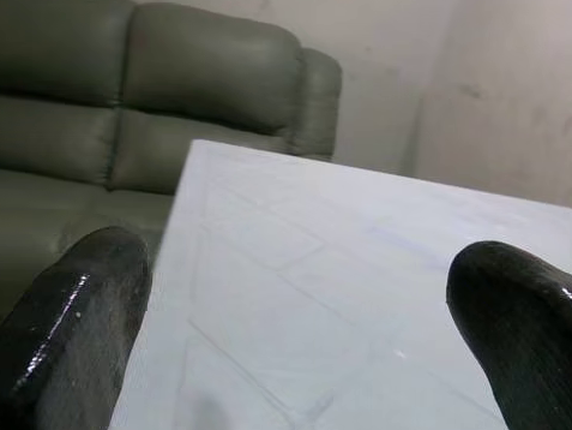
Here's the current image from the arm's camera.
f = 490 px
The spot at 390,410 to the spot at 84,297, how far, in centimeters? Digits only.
27.5
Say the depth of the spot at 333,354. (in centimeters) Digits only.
34.6
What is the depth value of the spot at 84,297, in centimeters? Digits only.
7.0
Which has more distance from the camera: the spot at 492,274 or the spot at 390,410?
spot at 390,410
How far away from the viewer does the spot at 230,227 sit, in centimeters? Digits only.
52.3
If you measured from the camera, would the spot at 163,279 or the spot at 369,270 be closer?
spot at 163,279
